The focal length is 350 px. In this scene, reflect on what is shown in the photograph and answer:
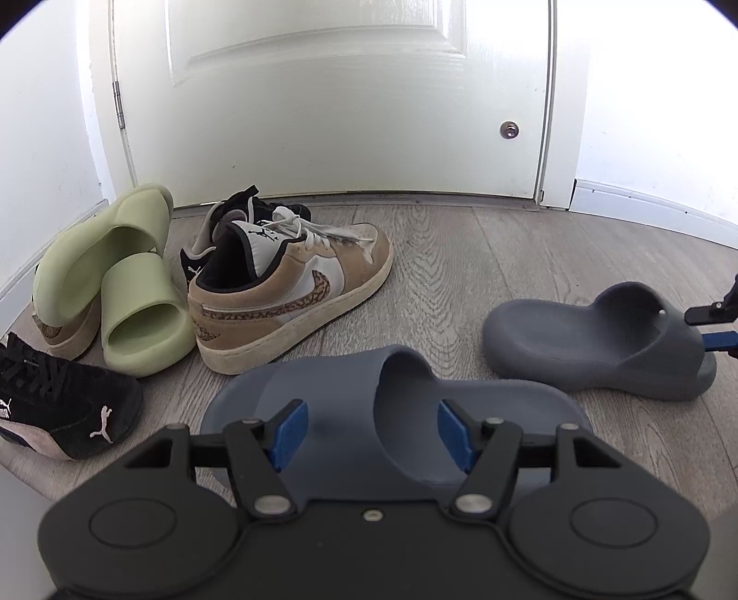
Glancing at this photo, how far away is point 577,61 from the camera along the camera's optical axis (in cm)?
35.3

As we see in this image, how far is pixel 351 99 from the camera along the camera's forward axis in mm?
446

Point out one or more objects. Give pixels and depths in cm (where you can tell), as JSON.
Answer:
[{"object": "black sneaker", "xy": [68, 406]}, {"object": "grey slide", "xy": [396, 416]}, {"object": "wood floor", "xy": [462, 277], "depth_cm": 37.5}, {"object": "tan sneaker", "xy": [296, 287], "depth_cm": 26.3}]

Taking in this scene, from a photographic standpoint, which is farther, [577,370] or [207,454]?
[577,370]

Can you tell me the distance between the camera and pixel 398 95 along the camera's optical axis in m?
0.439

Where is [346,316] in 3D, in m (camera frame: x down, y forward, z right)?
(-0.004, 0.328, -0.028)

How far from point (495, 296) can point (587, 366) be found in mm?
138

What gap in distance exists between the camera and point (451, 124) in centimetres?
46.4

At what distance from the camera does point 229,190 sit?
54.9 centimetres

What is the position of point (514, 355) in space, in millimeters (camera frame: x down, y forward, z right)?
(27, 246, 105)

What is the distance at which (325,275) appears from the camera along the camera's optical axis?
0.294 meters

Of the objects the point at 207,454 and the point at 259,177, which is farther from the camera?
the point at 259,177

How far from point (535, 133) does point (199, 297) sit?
1.755 feet

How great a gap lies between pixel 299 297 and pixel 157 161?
1.661 ft

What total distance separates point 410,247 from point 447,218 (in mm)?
112

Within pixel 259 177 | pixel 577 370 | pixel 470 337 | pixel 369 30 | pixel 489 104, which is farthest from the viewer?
pixel 259 177

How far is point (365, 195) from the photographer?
55.0 cm

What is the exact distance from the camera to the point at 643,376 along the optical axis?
0.708 feet
